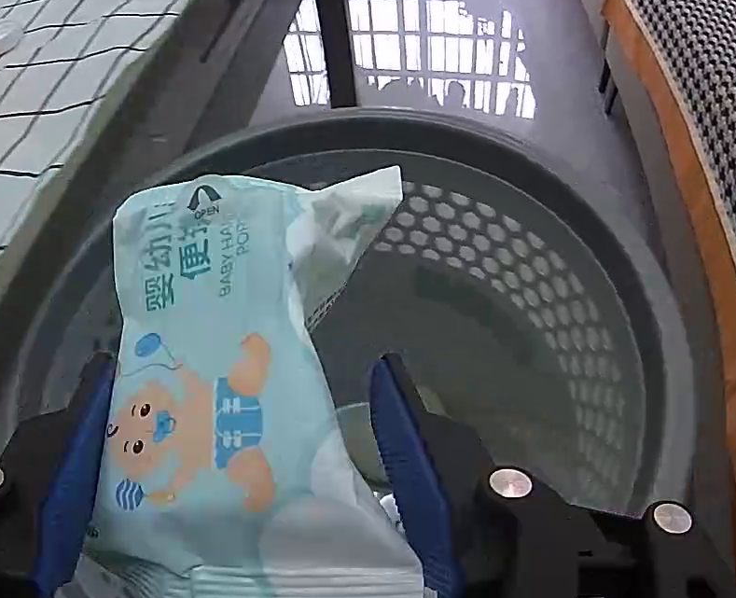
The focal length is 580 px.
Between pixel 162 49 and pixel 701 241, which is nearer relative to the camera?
pixel 162 49

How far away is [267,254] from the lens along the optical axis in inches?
4.19

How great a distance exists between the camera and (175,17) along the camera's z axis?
293 mm

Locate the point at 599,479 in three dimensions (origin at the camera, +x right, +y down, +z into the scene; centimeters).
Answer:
(9.7, 7.4, 21.4)

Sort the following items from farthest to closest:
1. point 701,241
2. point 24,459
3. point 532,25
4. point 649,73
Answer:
point 532,25 → point 649,73 → point 701,241 → point 24,459

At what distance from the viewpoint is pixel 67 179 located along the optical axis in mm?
220

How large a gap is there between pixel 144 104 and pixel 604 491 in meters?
0.287

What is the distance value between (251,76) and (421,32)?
1294mm

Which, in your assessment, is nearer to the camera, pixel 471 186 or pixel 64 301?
pixel 64 301

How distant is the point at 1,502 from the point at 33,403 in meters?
0.161

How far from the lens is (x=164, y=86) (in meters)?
0.296

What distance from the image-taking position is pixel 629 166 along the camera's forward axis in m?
1.238

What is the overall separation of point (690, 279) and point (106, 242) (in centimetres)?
80.7

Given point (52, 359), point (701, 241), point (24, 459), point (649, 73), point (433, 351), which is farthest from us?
point (649, 73)

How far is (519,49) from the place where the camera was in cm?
151.3

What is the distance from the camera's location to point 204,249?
0.354 feet

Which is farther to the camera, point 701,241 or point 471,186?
point 701,241

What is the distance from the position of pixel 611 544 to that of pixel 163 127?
30.6 cm

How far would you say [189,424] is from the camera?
0.093m

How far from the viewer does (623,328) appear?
21.0 cm

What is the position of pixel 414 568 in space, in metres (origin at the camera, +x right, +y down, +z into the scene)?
(0.009, 0.044, 0.086)

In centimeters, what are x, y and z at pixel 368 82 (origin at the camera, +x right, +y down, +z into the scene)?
(1.4, -57.0, 145.2)

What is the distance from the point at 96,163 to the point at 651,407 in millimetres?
254
